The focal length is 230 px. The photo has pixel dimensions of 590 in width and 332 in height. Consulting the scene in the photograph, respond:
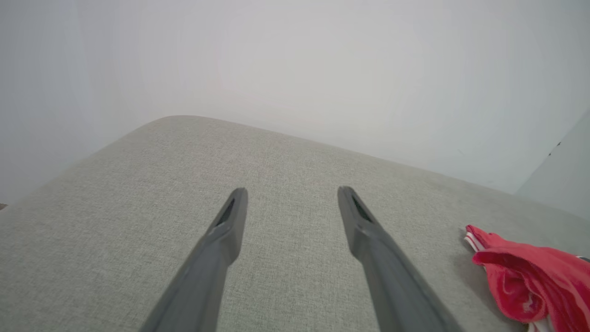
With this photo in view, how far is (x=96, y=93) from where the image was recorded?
0.622 m

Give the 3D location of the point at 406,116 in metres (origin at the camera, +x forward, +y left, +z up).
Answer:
(0.603, -0.299, 0.111)

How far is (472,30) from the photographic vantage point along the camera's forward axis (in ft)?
1.605

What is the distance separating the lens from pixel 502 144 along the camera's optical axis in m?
0.630

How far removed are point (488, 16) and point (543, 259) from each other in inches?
20.73

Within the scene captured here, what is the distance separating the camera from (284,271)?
209mm

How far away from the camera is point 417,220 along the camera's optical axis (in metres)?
0.301

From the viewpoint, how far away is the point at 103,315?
0.155 m

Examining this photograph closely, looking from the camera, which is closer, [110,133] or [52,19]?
[52,19]

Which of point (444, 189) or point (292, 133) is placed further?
point (292, 133)

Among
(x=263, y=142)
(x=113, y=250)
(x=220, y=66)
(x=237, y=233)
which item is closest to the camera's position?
(x=237, y=233)

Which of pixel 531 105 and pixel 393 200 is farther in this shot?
pixel 531 105

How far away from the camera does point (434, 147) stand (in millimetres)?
646

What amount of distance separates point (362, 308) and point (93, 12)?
0.794 m

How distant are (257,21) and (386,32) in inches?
11.40

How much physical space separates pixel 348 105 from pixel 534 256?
1.527 feet

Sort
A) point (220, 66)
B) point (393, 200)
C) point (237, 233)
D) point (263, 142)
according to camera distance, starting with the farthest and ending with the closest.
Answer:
1. point (220, 66)
2. point (263, 142)
3. point (393, 200)
4. point (237, 233)

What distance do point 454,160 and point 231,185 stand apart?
67.0cm

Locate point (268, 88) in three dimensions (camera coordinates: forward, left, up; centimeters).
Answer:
(58.3, 6.5, 17.9)

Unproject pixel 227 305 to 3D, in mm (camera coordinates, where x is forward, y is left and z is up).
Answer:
(179, 53, -118)

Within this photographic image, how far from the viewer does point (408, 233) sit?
0.907 feet

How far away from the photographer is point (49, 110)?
613 mm

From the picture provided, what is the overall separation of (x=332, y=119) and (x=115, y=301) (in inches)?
21.85
